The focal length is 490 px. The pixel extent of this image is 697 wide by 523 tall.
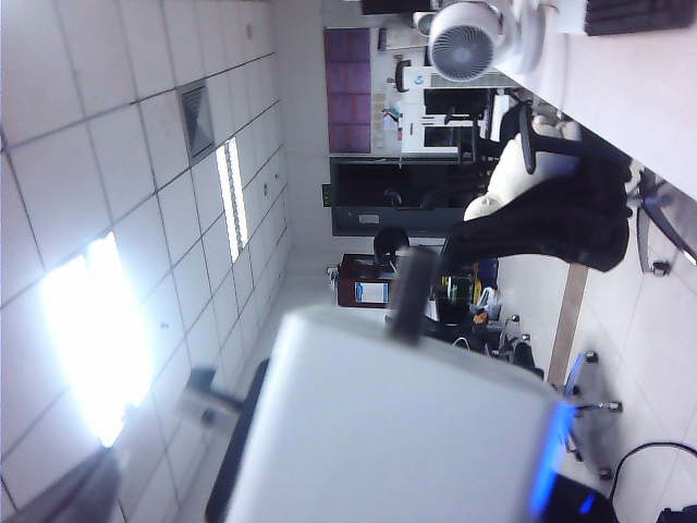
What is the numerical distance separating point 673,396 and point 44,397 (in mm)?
2639

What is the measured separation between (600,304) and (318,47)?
4.121 metres

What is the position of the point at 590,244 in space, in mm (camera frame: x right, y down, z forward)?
(850, -55, 1792)

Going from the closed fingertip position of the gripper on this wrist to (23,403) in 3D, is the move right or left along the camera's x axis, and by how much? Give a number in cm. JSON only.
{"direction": "left", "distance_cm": 141.8}

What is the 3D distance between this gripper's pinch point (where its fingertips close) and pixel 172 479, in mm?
3887

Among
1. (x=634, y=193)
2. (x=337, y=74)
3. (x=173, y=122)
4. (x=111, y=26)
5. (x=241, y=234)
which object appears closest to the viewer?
(x=634, y=193)

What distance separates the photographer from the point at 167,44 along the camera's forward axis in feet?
10.687

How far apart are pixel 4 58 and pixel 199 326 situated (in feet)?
7.429

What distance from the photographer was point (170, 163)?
333.0 centimetres

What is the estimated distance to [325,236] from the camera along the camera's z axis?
226.81 inches

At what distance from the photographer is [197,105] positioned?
369.2cm

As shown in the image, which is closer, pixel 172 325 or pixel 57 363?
pixel 57 363

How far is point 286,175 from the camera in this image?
5688 millimetres

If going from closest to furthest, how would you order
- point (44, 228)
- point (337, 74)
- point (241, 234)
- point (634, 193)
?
point (634, 193) → point (44, 228) → point (241, 234) → point (337, 74)

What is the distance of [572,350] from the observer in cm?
293.2

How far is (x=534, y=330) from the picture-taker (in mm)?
3620

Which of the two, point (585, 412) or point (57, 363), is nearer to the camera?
point (57, 363)

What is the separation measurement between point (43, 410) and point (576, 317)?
9.173ft

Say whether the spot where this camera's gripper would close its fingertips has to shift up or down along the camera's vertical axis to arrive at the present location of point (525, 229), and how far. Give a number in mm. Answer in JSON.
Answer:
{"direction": "up", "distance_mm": 147}

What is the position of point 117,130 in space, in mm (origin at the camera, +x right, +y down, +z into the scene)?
(-1311, -714, 2746)

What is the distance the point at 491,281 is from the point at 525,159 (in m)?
3.224

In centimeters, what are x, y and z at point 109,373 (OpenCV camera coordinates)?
(-133.4, 61.6, 270.7)

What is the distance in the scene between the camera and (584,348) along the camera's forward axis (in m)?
2.770

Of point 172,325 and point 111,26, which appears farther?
point 172,325

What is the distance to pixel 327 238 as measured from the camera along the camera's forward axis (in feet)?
18.894

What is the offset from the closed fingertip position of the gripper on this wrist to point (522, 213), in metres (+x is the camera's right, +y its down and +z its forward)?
(0.614, -0.206, 1.699)

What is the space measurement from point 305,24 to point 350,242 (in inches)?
94.46
